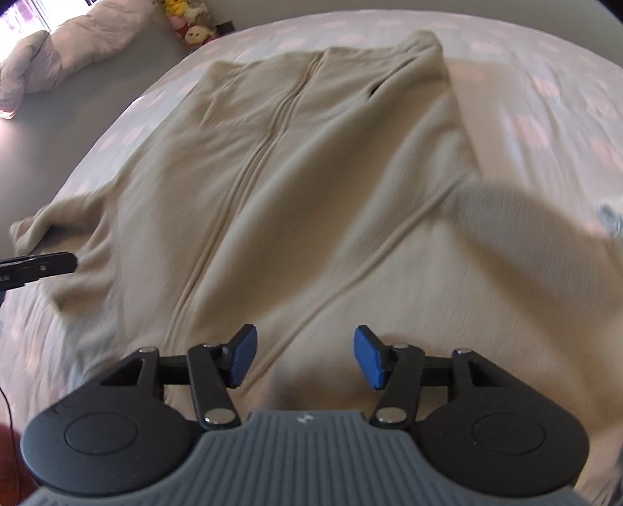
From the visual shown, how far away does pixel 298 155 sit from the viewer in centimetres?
26.7

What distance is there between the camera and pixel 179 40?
144.1 cm

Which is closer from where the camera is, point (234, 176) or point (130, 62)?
point (234, 176)

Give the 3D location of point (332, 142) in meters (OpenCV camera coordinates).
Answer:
(0.027, -0.119, 0.265)

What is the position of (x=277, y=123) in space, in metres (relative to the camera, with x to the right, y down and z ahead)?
(-0.036, -0.180, 0.342)

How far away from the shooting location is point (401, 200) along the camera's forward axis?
237mm

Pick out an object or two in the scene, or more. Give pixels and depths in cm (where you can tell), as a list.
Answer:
- beige zip jacket (312,175): 25.5 cm
- bed (545,58)

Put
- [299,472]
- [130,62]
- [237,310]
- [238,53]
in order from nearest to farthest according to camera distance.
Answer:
[299,472]
[237,310]
[238,53]
[130,62]

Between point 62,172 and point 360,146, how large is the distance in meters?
1.587

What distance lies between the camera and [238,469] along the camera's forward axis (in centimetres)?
4.2

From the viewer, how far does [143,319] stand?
256 millimetres

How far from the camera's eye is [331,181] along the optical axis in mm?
254

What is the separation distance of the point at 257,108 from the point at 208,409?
16.28 inches

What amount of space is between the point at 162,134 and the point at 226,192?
22.5 centimetres

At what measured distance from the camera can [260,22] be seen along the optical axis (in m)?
1.439

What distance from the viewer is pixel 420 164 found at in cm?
24.7

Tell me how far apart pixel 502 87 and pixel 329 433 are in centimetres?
49.9

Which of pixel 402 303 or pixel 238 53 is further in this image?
pixel 238 53
